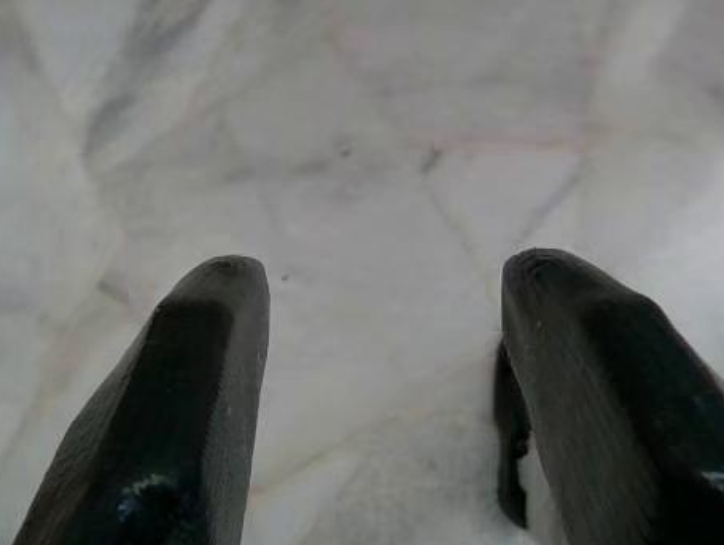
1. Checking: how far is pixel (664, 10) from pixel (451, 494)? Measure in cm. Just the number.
60.2
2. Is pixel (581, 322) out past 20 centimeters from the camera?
No
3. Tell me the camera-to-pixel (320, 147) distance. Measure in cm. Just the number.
72.0
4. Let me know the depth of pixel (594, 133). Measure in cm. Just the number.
69.9
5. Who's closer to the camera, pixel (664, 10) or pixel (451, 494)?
pixel (451, 494)
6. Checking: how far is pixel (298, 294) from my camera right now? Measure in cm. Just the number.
69.1
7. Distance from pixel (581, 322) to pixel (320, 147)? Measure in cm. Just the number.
66.4
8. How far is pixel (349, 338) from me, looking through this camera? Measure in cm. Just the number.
68.0
